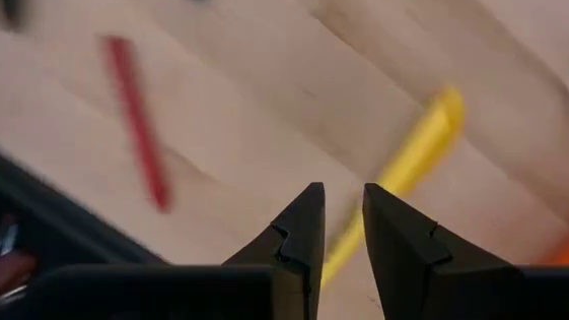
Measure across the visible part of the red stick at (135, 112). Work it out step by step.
Real size ≈ 8.7 cm
Endpoints: (115, 35), (162, 211)
Size in pixels = sqrt((162 - 115)^2 + (211 - 35)^2) = 182 px
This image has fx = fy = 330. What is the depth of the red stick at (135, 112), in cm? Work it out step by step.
Distance = focal length * real size / size in pixels = 330 * 8.7 / 182 = 15.8 cm
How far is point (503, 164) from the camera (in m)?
0.154
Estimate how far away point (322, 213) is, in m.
0.089
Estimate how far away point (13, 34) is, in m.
0.151
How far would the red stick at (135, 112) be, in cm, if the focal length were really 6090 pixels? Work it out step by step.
Distance = focal length * real size / size in pixels = 6090 * 8.7 / 182 = 291.1 cm
